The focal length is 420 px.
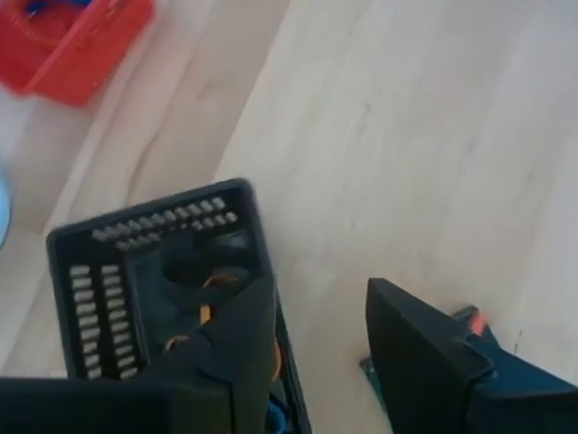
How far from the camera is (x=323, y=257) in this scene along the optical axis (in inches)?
9.87

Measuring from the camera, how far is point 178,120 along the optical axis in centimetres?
27.3

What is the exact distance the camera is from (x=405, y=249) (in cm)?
24.6

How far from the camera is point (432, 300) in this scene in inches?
9.48

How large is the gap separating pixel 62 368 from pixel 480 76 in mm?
317

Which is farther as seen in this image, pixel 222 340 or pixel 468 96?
pixel 468 96

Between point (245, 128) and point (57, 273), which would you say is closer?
point (57, 273)

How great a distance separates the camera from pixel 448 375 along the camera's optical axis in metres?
0.064

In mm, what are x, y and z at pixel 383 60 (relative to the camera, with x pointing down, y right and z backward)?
(-98, 59, -262)

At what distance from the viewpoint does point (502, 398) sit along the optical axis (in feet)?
0.171

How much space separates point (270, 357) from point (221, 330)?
0.020 m

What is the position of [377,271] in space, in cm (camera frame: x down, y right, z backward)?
(3.2, 5.2, -24.6)

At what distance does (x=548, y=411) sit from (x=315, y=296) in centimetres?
20.7

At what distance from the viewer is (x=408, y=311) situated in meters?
0.084

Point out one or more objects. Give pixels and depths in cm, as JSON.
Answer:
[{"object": "black basket", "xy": [123, 268], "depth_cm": 25.7}]

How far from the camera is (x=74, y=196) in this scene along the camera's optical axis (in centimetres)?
27.4

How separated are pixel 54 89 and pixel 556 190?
0.974 feet

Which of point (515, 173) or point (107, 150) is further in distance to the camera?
point (107, 150)
